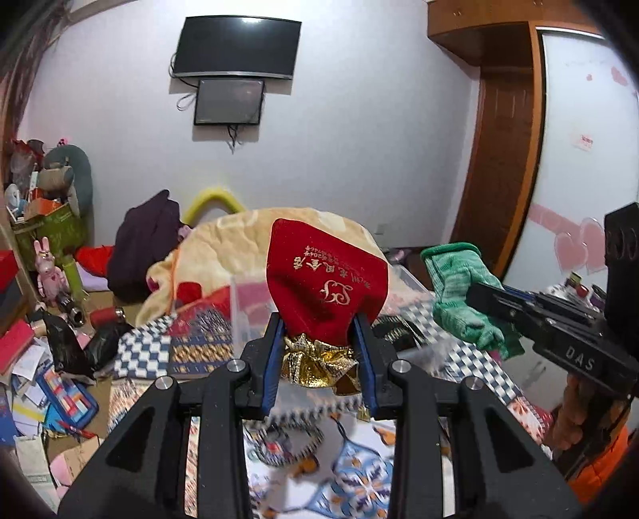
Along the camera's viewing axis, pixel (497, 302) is 12.6 centimetres out.
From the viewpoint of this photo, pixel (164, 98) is 100.1 centimetres away.
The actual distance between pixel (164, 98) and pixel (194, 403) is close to 163.0 centimetres.
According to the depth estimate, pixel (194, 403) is 6.1 centimetres from the camera.
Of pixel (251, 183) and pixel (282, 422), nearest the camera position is pixel (282, 422).
